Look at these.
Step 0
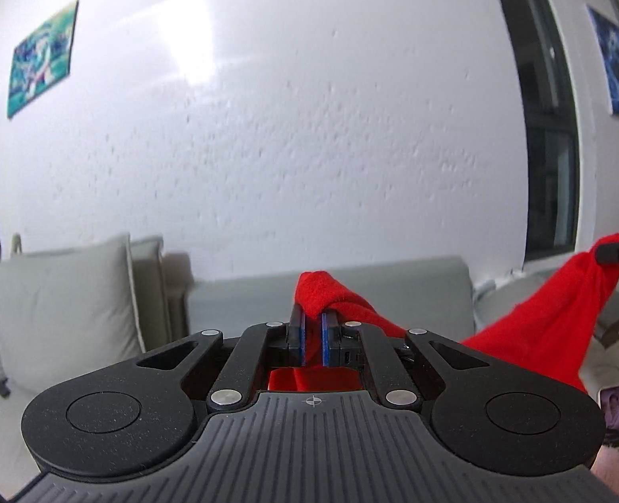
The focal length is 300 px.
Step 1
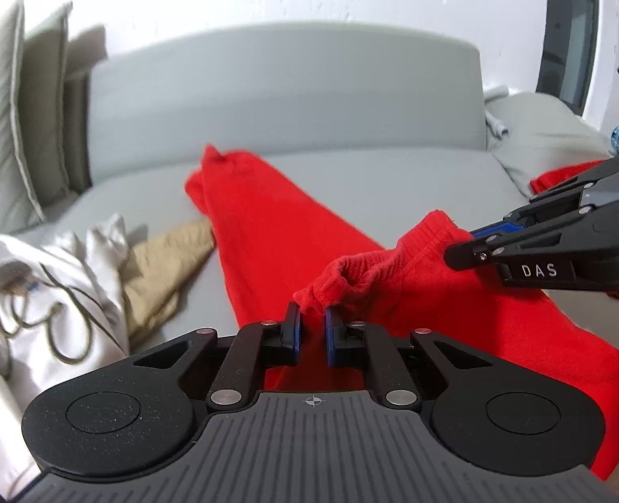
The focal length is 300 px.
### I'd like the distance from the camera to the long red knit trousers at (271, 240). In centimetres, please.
28.9

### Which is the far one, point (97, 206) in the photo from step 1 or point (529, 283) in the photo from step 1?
point (97, 206) in the photo from step 1

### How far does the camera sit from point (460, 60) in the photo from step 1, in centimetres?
47.0

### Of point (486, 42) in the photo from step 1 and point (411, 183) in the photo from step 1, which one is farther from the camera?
point (486, 42) in the photo from step 1

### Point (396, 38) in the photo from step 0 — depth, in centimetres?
75.3

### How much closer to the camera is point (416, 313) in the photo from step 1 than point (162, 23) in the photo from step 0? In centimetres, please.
55.7

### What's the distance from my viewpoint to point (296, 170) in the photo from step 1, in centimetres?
44.4

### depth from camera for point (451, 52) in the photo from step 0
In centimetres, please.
75.8

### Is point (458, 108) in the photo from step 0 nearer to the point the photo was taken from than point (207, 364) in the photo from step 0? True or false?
false

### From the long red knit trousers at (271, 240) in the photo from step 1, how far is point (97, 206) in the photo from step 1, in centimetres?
33.8

